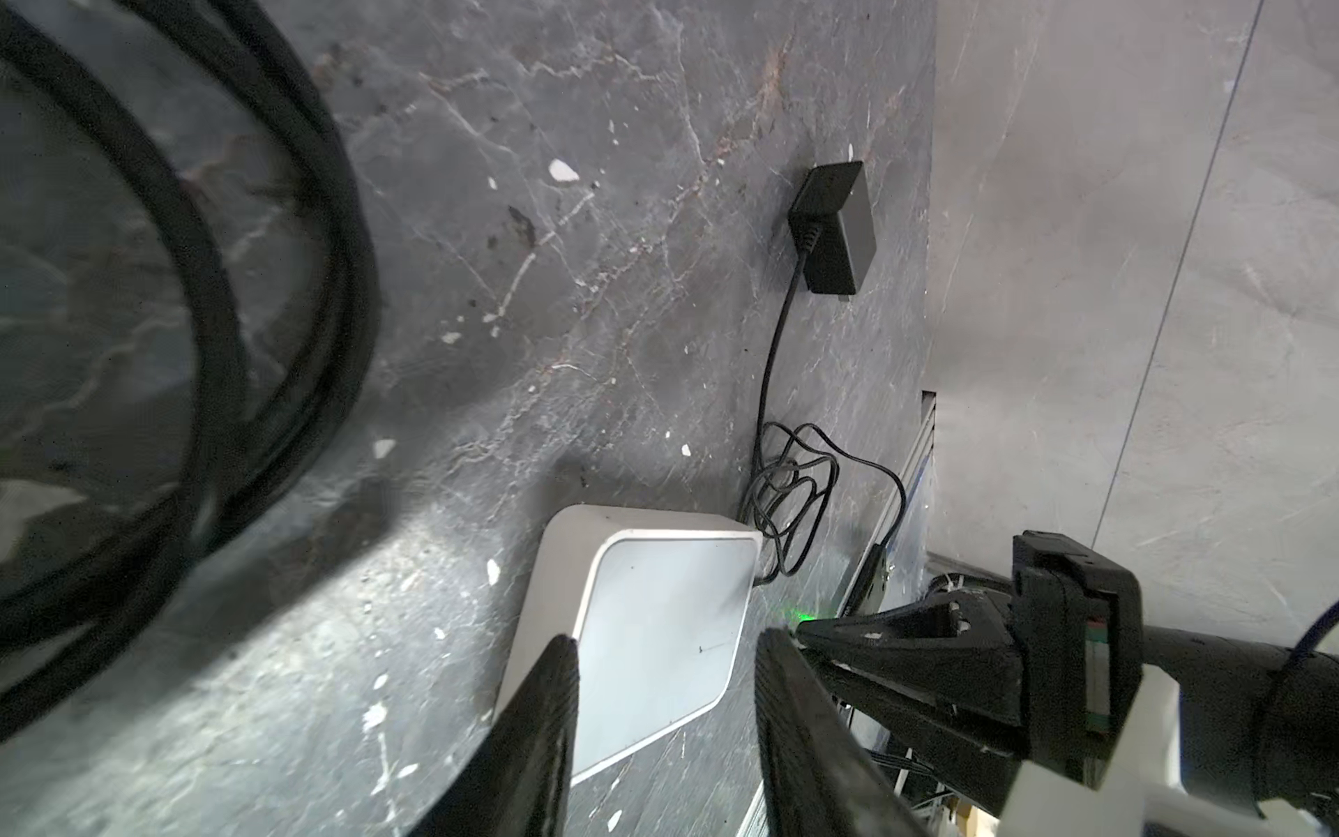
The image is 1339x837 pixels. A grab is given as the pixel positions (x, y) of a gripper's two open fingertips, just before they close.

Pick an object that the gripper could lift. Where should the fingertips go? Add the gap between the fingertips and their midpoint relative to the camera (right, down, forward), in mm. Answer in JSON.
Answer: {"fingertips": [[552, 755], [683, 489]], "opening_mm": 90, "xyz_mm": [-15, 69, 164]}

